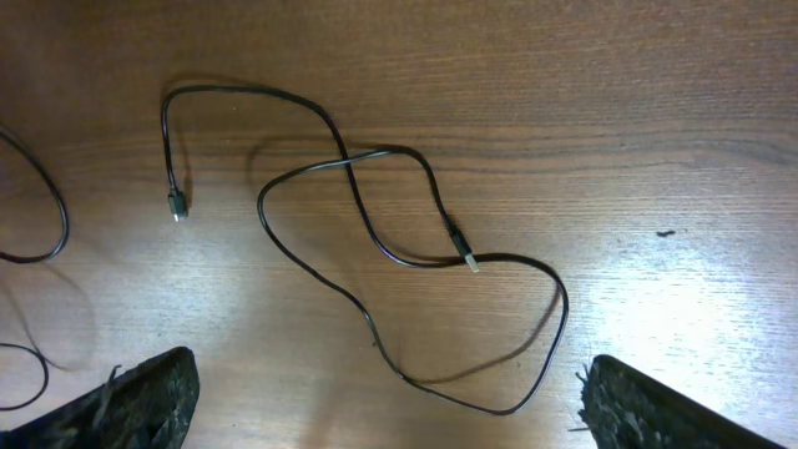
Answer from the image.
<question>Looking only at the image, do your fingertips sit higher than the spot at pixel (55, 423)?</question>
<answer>yes</answer>
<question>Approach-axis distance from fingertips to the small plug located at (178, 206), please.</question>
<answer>roughly 210mm</answer>
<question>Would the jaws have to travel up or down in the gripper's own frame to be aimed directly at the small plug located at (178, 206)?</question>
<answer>down</answer>
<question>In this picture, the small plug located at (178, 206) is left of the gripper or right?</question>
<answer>left</answer>
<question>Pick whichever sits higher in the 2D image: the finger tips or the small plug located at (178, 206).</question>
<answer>the small plug located at (178, 206)</answer>
